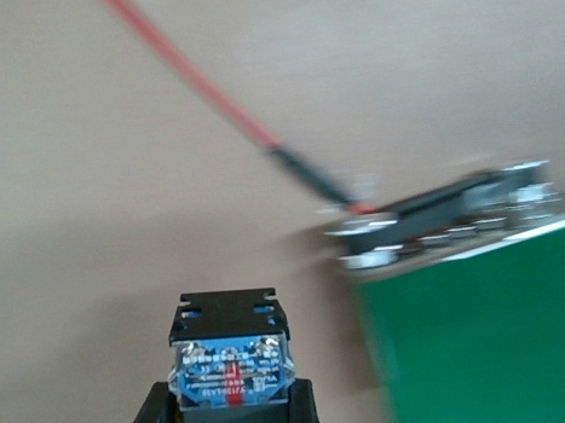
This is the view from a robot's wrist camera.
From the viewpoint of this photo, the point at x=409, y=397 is 24.0 centimeters away.
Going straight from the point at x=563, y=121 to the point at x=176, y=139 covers 23.7 centimeters.
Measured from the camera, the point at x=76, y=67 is 25.9 centimeters away.
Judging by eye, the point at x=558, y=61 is 29.1 centimeters from the camera.
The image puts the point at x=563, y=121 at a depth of 29.7 centimeters.
